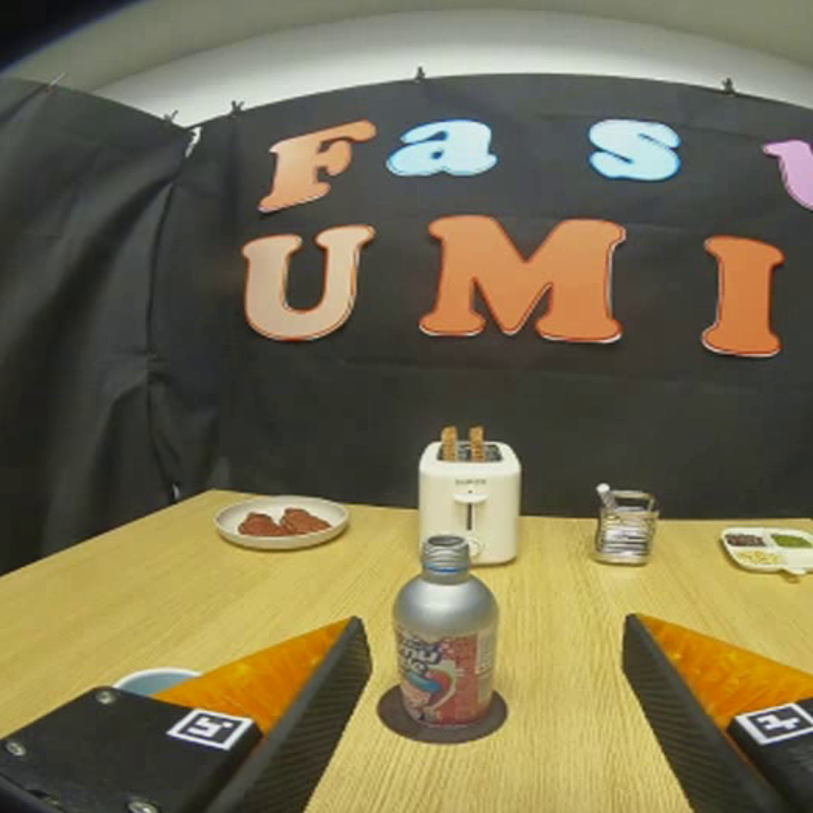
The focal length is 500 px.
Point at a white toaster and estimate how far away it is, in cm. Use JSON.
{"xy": [470, 490], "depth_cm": 67.9}
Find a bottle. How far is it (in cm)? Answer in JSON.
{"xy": [442, 614], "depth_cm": 32.1}
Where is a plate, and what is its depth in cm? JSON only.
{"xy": [271, 506], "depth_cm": 88.6}
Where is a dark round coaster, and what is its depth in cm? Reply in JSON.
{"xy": [436, 734], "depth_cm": 33.4}
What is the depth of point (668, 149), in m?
0.836
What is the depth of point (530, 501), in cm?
100.5
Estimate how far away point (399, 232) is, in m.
0.970
